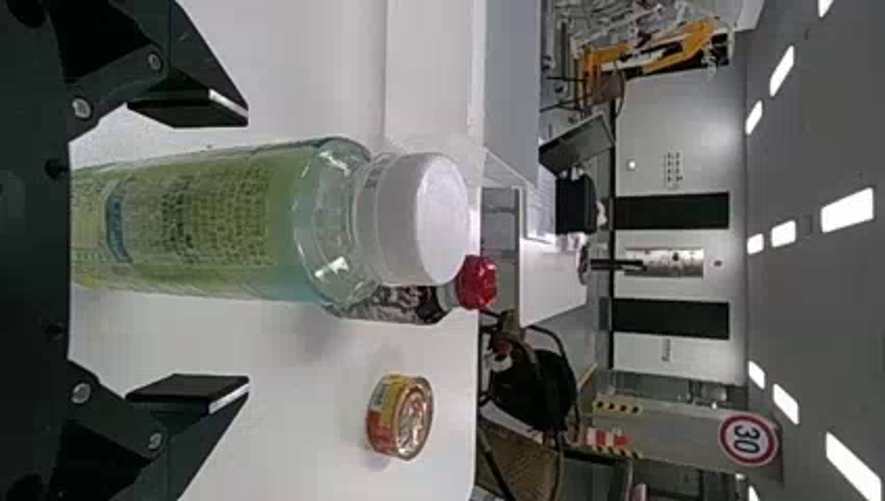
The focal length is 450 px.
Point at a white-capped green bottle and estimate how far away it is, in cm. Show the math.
Pixel: (209, 222)
Edge pixels: (270, 145), (270, 299)
Span in the image = 299 − 145 = 154 px
Real span ≈ 4.9 cm
Depth = focal length × real span ÷ span in the image = 450 × 4.9 ÷ 154 = 14.3 cm
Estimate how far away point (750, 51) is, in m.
6.258
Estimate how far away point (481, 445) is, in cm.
123.5
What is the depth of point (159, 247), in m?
0.147
